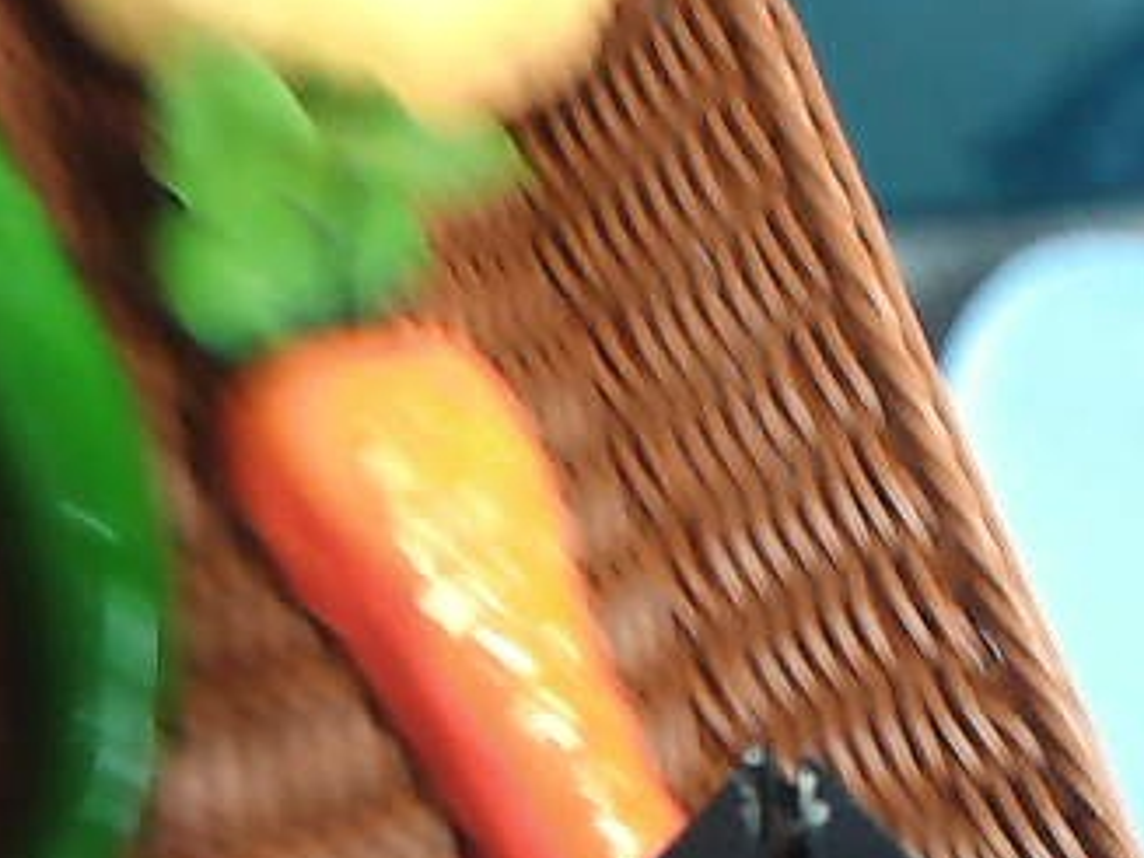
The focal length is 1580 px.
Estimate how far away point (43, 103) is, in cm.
25.2
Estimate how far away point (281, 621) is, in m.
0.242
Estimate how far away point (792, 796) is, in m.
0.124
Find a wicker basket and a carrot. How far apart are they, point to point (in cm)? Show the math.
Wicker basket: pixel (690, 299), depth ~ 28.5 cm
Carrot: pixel (386, 457), depth ~ 22.3 cm
Difference in the image plane ~ 4.9 cm
Depth difference = 28.5 - 22.3 = 6.2 cm
Total distance = sqrt(difference in the image plane**2 + depth difference**2) = sqrt(4.9**2 + 6.2**2) = 7.9 cm
